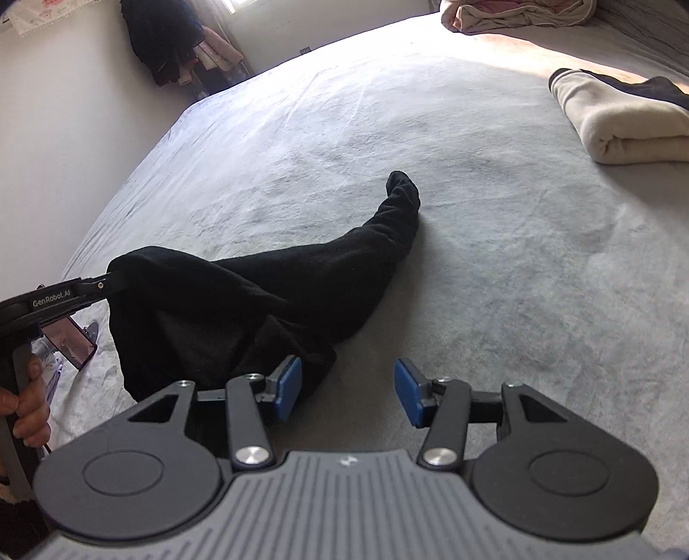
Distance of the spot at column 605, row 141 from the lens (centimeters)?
~21.3 cm.

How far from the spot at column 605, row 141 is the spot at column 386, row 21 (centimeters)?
~210.8 cm.

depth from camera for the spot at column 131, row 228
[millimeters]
~624 mm.

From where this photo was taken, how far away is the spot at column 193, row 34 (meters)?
~1.166 m.

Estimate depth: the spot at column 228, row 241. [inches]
~15.3 in.

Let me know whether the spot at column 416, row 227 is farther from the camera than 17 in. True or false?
False.

